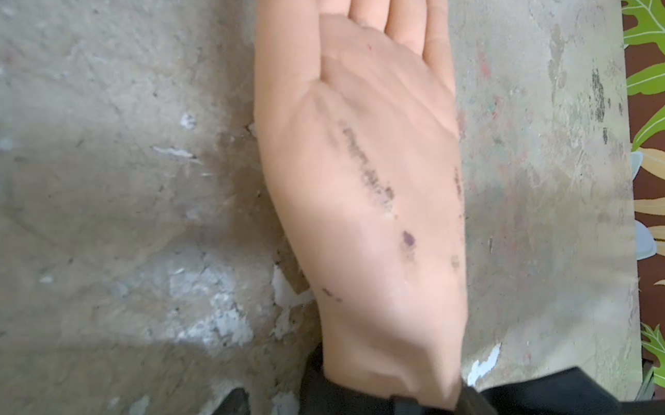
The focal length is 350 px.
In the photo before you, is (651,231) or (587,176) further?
(651,231)

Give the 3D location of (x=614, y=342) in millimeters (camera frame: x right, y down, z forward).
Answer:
(339, 152, 391)

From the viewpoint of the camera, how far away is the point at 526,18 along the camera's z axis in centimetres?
26.2

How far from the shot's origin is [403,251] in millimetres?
92

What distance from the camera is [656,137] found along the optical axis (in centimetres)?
50.9

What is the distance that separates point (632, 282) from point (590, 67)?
0.946 ft

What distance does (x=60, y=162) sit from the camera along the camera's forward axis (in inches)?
3.41

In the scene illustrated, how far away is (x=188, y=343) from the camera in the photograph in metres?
0.102

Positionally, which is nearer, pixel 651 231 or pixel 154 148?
pixel 154 148

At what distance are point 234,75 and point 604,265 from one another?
435 millimetres

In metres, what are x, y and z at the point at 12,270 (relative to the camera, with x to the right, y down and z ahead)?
(-0.070, 0.013, 0.081)

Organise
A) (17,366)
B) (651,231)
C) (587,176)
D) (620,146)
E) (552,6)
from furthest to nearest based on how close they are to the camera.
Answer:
(651,231) > (620,146) > (587,176) > (552,6) > (17,366)

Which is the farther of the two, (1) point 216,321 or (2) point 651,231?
(2) point 651,231

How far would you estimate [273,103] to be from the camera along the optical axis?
87 millimetres

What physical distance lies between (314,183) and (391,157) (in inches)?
1.02

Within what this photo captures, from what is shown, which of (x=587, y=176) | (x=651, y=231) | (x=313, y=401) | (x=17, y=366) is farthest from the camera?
(x=651, y=231)

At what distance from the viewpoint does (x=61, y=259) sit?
0.282 ft

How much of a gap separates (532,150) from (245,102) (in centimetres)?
23.3

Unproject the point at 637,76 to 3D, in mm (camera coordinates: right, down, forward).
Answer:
(491, -197, 525)

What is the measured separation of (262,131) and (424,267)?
2.20 inches

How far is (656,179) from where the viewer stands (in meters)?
0.511

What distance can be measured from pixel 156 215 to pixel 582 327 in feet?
1.233

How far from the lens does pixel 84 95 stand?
0.296 ft
